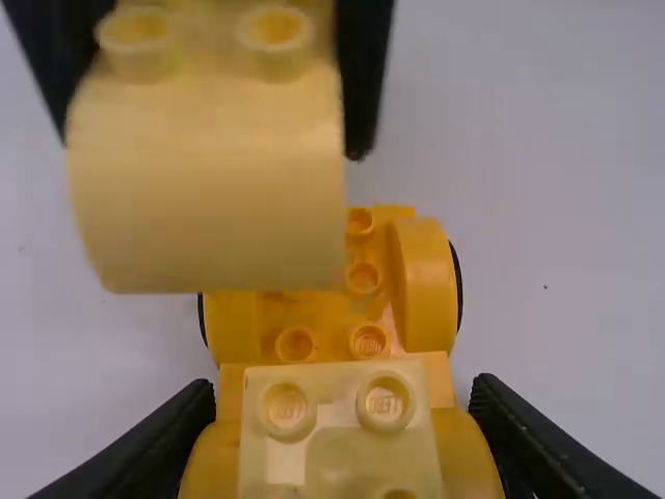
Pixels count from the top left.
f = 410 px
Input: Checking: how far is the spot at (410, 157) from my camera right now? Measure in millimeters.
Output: 147 millimeters
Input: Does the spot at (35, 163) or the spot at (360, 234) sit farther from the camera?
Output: The spot at (35, 163)
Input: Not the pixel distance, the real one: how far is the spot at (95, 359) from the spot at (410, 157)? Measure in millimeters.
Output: 119 millimeters
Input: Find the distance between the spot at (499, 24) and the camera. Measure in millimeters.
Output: 188 millimeters
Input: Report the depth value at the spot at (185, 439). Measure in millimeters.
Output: 65 millimeters
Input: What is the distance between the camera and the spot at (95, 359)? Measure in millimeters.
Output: 111 millimeters
